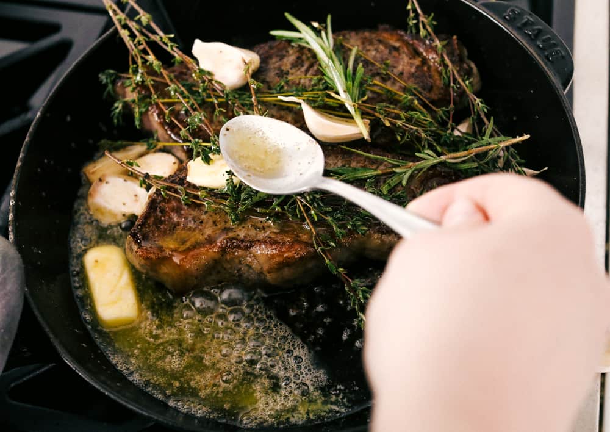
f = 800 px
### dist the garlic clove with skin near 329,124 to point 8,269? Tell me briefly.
Somewhere around 15.6 centimeters.

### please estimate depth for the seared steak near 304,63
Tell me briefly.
40.9 centimeters, roughly.

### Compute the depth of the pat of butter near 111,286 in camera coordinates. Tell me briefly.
40.0 centimeters from the camera.

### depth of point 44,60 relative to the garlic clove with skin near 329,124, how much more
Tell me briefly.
That's about 9.2 centimeters.

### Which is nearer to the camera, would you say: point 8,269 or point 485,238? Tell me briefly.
I'd say point 485,238.

